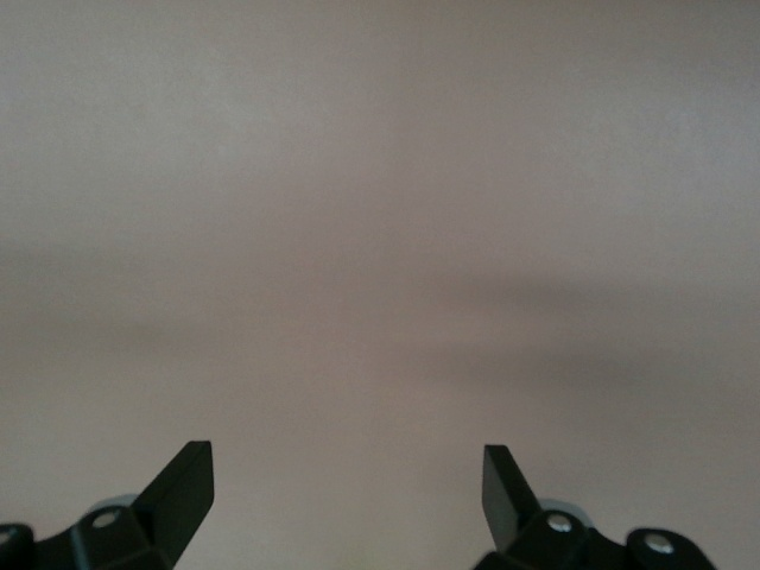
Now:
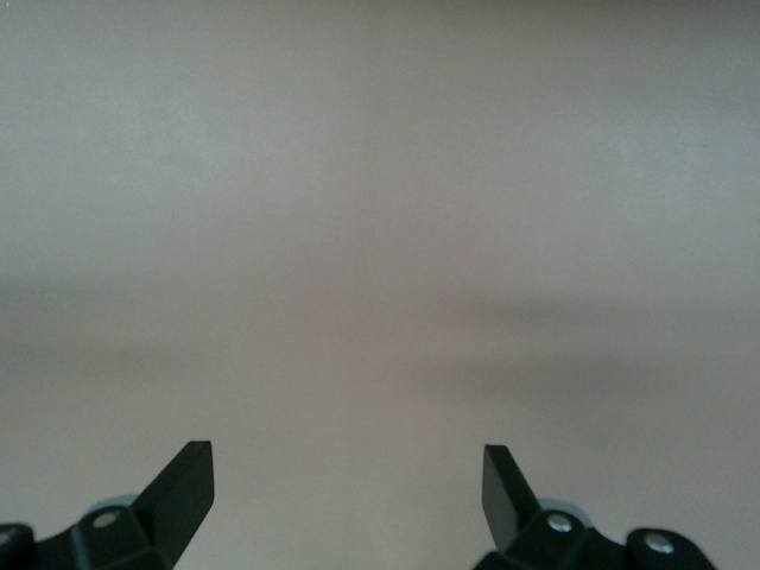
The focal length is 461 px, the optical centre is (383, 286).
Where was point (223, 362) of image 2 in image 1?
[246, 338]
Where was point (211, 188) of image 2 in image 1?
[237, 155]
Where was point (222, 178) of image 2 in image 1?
[248, 145]
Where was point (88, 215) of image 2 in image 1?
[108, 181]
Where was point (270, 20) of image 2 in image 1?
out of view
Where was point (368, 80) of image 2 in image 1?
[407, 40]
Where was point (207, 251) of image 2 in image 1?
[230, 222]
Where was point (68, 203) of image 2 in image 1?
[87, 168]
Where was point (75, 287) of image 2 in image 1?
[94, 257]
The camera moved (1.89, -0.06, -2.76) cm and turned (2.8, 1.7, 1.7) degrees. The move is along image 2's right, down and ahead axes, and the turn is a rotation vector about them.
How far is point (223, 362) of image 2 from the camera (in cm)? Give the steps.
In image 1: (246, 338)
Lens distortion: small
Without the rotation = (246, 338) rotated by (-2.8, -1.7, -1.7) degrees = (232, 366)
Shift in x = 232 − 223 = 9 px, too small to triangulate
Depth ≈ 54.7 cm
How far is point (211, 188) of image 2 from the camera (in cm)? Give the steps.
In image 1: (237, 155)
Lens distortion: small
Without the rotation = (237, 155) rotated by (-2.8, -1.7, -1.7) degrees = (220, 182)
Shift in x = 220 − 211 = 9 px, too small to triangulate
Depth ≈ 51.2 cm
